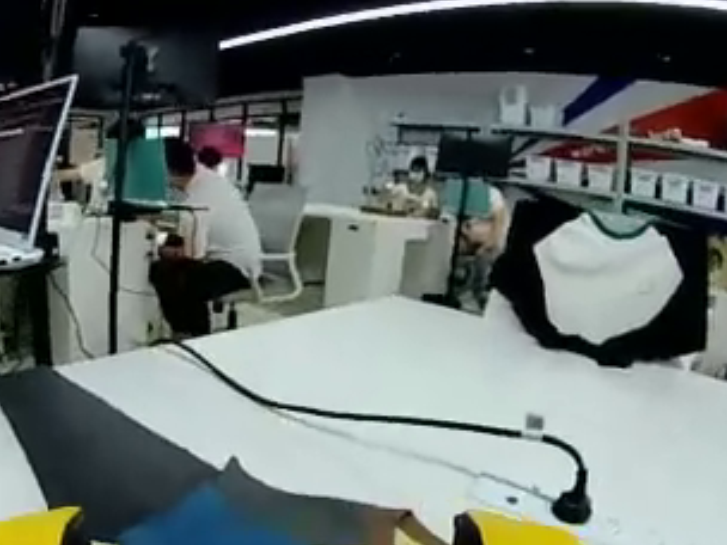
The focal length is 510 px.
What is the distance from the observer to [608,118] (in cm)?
468.5

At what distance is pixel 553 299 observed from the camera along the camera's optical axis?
0.954 m

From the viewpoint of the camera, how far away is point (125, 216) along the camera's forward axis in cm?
190.8

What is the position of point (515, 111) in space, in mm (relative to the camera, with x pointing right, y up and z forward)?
(1654, 1690, 5005)

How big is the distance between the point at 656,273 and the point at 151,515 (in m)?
0.961

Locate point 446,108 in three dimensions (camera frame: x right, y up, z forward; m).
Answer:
(1.016, 1.913, 5.688)

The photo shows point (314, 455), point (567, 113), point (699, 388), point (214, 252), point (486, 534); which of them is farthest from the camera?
point (567, 113)

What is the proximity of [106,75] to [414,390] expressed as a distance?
5.787ft

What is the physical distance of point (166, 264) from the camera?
7.201ft

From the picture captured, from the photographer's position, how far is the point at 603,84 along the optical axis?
4.713m

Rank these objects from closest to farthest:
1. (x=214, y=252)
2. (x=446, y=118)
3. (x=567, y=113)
1. (x=214, y=252)
2. (x=567, y=113)
3. (x=446, y=118)

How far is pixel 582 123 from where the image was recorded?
15.986 ft

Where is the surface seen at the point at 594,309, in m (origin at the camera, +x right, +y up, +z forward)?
(0.454, -0.067, 0.911)

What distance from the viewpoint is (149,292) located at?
218.1 cm

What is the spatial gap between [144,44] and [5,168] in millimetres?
1361

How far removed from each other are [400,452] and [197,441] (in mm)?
186

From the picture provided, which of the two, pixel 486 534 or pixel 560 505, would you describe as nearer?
pixel 486 534

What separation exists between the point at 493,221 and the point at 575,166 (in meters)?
1.389

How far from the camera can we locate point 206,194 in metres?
2.189

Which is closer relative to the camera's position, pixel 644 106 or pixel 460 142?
pixel 460 142

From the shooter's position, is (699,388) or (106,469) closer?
(106,469)

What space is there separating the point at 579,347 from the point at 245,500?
0.695m

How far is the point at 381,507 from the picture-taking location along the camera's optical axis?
1.145ft
